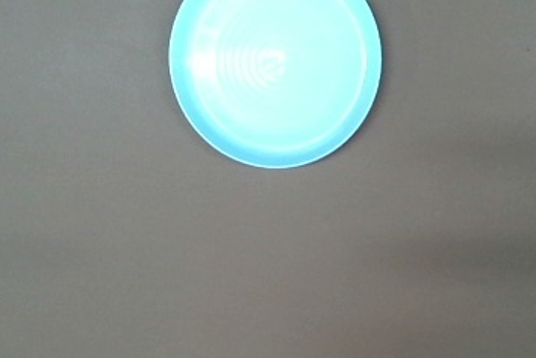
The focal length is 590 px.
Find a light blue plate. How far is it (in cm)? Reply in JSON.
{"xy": [274, 43], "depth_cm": 51.8}
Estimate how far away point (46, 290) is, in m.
0.58
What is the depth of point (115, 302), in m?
0.58
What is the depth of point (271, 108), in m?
0.53
